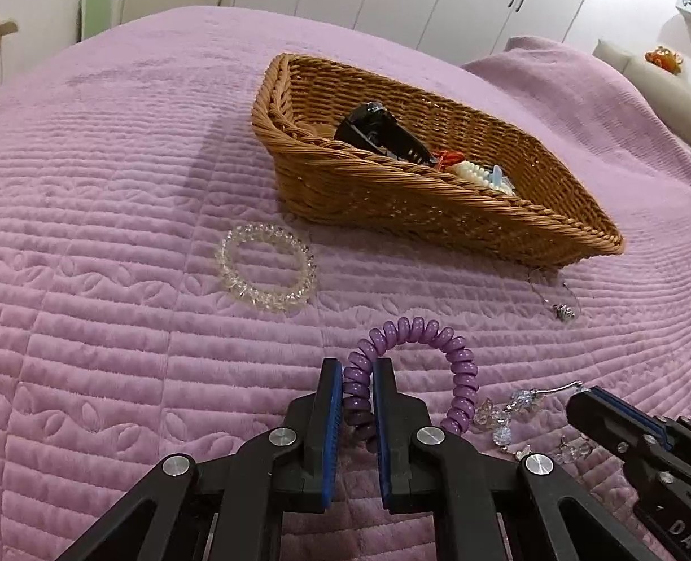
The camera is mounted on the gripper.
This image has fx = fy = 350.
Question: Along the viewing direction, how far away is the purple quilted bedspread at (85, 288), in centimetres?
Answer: About 12.4 centimetres

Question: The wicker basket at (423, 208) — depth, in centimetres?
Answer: About 18.2 centimetres

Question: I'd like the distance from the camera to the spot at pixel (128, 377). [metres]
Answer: About 0.108 metres

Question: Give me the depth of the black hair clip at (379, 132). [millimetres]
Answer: About 224 millimetres

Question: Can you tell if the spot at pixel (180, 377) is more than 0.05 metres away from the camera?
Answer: Yes

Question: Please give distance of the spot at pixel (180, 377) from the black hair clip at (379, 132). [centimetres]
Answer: About 19.4 centimetres

